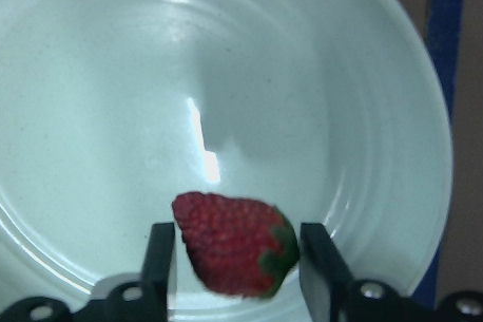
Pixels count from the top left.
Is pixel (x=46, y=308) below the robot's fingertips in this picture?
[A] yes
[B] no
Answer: A
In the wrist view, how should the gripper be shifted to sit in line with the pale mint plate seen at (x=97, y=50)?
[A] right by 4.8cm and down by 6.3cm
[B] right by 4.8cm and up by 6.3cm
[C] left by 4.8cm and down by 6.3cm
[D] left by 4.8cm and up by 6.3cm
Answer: D
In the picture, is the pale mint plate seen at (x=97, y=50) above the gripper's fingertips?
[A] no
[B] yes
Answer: B
